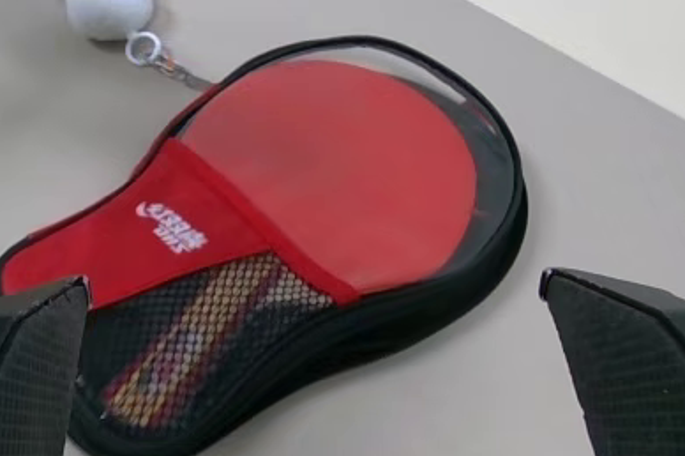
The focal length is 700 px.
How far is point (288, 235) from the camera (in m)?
0.316
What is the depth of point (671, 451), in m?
0.074
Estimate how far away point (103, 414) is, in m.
0.273
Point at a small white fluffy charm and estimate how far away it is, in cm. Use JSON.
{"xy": [108, 13], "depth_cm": 40.9}
